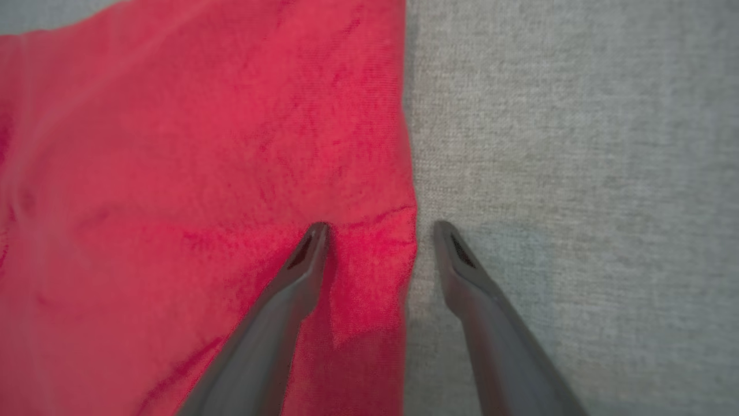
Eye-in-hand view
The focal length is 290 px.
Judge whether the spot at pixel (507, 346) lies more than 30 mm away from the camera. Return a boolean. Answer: True
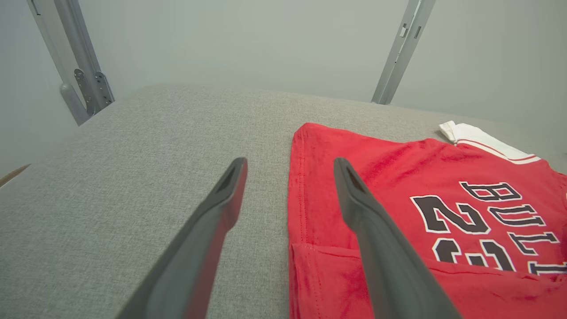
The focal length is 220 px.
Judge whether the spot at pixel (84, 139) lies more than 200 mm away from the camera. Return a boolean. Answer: True
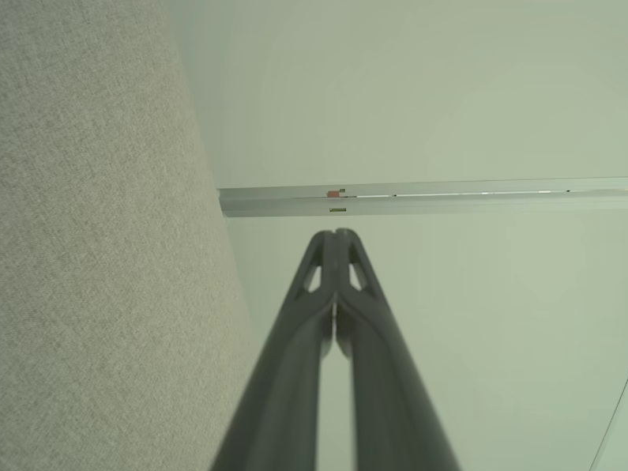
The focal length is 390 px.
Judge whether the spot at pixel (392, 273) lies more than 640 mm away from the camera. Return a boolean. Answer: True
